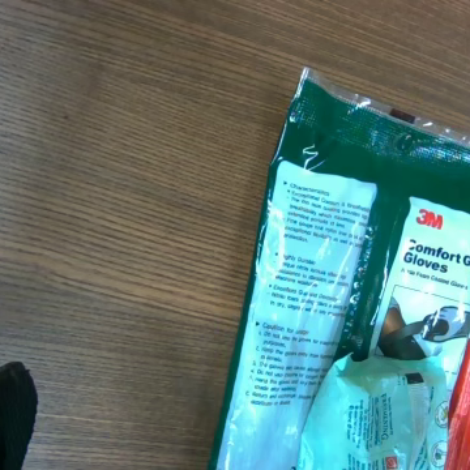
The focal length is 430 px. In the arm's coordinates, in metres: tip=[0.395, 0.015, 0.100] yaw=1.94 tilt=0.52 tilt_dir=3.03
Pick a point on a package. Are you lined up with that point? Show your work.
Package: at (384, 182)
Where the gripper would land: (196, 306)
Error right in the picture ≈ 0.092 m
Error up in the picture ≈ 0.062 m
Picture right, in the arm's axes = (cos(yaw), sin(yaw)) = (cos(1.94), sin(1.94)) = (-0.361, 0.933)
Picture up, in the arm's axes = (-sin(yaw), cos(yaw)) = (-0.933, -0.361)
Move = error right · picture right + error up · picture up = 0.092 · (-0.361, 0.933) + 0.062 · (-0.933, -0.361) = (-0.091, 0.063) m
Goal = tip + move = (0.395, 0.015) + (-0.091, 0.063) = (0.304, 0.078) m
Distance to move = √((-0.091)² + 0.063²) = 0.111 m
Lined up (within 0.02 m)? 0.111 ≥ 0.02, so no
